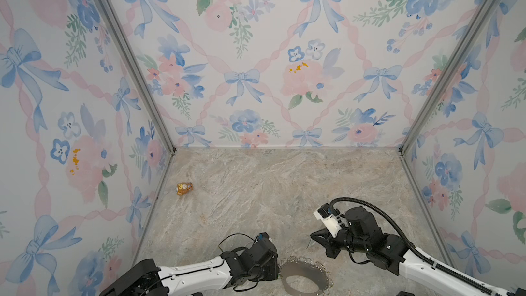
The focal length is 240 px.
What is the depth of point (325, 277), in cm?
84.0
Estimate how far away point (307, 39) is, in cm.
87.4
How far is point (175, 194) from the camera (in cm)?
104.6
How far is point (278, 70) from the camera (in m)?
0.958
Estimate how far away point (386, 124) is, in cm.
115.7
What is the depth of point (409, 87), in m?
1.014
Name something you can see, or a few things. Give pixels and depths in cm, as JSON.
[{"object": "small brown bear toy", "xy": [182, 188], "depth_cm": 103.7}]
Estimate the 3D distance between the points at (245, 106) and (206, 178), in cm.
37.1
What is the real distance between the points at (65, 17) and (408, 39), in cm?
105.2
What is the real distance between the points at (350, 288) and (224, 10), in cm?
101.8
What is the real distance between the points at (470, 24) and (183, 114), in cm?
113.4
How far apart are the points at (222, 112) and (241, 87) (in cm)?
16.0
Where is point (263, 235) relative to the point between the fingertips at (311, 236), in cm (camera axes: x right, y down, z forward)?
-15.3, 0.6, 2.7
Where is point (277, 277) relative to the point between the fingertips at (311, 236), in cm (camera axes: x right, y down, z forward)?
-11.0, 11.7, -4.0
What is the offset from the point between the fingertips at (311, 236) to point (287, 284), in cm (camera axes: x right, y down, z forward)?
-7.4, 17.6, 4.8
